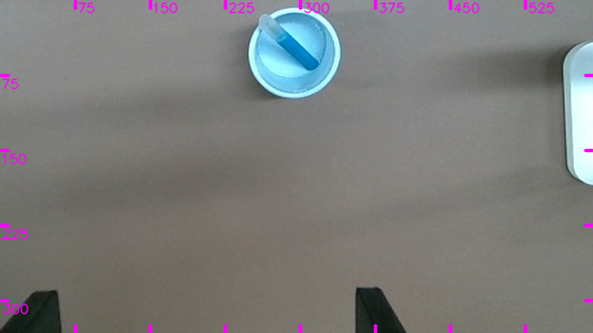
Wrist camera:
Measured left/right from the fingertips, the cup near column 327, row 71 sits 10 cm to the right.
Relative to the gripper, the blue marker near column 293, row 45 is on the right.
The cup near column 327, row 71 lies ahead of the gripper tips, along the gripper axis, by 35 cm.
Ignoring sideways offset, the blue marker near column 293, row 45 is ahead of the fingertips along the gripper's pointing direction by 41 cm.
